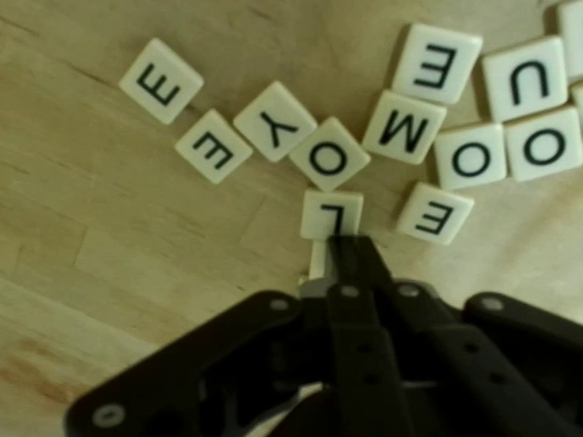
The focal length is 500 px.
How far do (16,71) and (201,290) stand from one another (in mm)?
100

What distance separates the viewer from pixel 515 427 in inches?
3.03

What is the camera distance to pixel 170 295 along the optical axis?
0.200 m

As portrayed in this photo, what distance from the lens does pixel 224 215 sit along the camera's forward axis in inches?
6.92

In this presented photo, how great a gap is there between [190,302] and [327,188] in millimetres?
78

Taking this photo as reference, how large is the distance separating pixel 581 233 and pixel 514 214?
0.022m

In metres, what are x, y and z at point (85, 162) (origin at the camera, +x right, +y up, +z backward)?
(-0.070, 0.019, -0.168)

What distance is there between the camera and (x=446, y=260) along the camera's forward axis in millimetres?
178

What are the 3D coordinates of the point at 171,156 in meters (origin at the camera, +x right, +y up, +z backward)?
(-0.040, 0.020, -0.164)

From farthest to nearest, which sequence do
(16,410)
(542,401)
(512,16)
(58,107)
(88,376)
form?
1. (16,410)
2. (88,376)
3. (58,107)
4. (512,16)
5. (542,401)

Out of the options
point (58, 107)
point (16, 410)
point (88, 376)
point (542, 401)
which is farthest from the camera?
point (16, 410)

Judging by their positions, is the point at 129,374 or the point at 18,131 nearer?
the point at 129,374

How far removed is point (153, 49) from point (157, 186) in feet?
0.159

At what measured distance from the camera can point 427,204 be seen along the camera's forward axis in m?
0.162

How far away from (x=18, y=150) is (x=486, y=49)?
15.0cm

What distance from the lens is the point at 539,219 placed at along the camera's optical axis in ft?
0.546

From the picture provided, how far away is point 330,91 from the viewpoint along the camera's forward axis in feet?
0.485

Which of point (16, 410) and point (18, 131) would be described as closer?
point (18, 131)

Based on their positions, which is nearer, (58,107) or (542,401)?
(542,401)

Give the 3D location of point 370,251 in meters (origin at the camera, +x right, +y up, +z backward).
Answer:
(0.024, -0.010, -0.156)

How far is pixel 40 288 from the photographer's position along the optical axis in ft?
0.671

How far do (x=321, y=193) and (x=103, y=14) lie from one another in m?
0.084

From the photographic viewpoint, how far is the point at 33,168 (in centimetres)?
17.1
